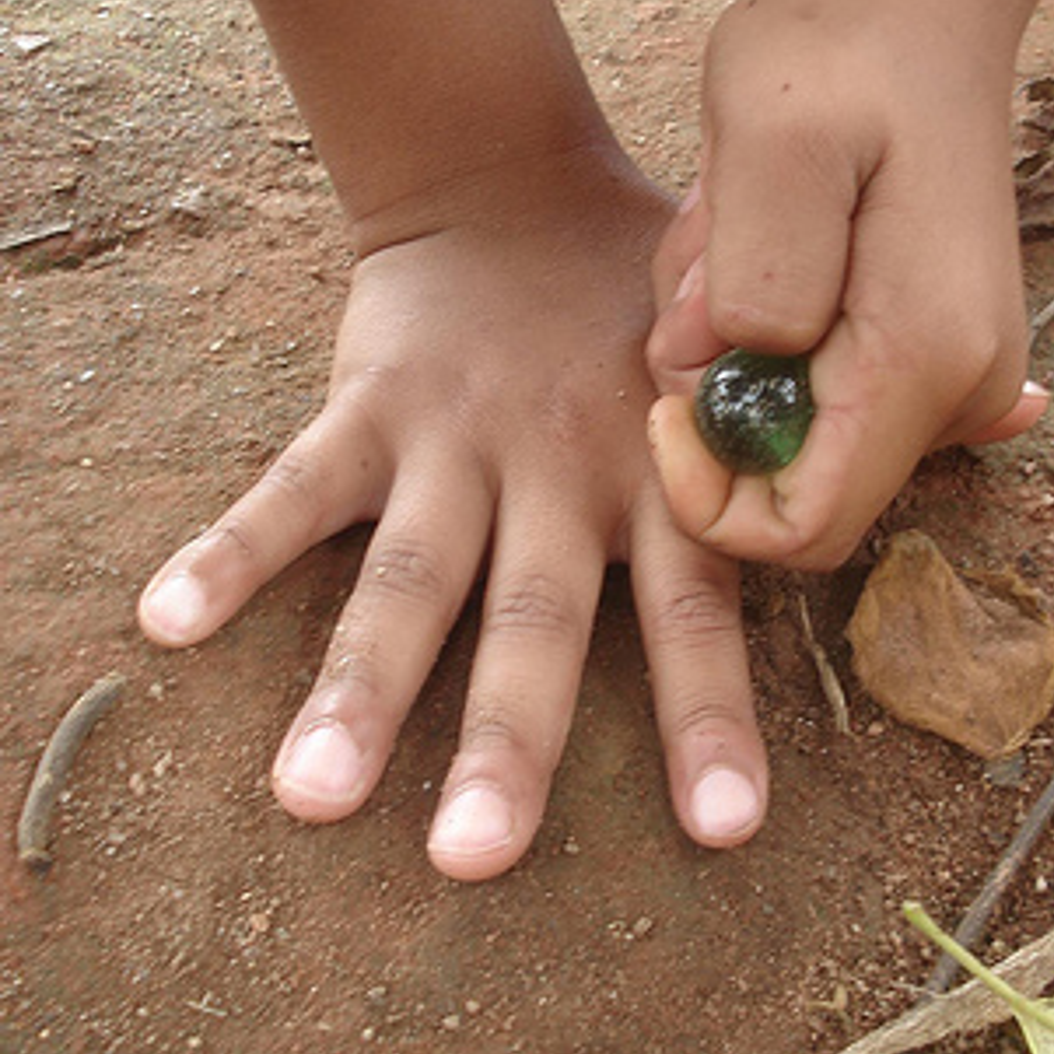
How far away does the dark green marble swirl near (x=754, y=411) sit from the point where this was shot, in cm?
About 31.0 cm.
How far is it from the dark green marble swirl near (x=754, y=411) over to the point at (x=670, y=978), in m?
Somewhere around 0.076 m.
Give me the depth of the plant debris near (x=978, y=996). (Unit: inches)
Maybe 11.6 in.
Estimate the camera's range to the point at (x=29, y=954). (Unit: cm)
30.3 cm or so.
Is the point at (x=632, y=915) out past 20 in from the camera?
nope
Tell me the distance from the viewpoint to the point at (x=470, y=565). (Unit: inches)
13.9 in.
